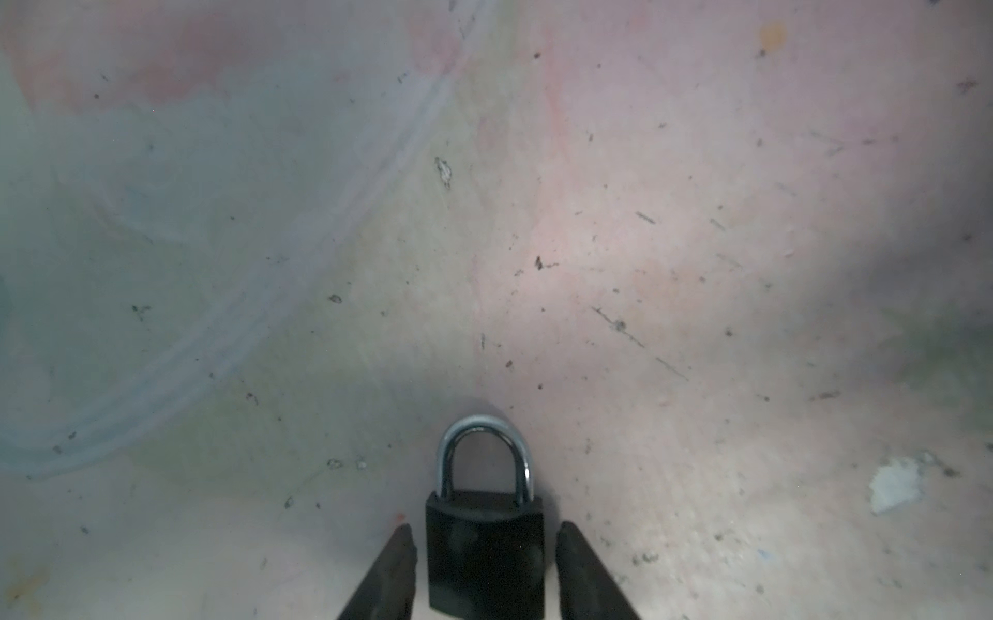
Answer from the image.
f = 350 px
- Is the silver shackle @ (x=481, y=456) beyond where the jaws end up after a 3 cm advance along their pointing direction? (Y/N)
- N.
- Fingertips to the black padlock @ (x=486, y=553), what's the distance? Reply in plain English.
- The straight-line distance between the gripper tips and the black padlock @ (x=486, y=553) is 0.005 m.
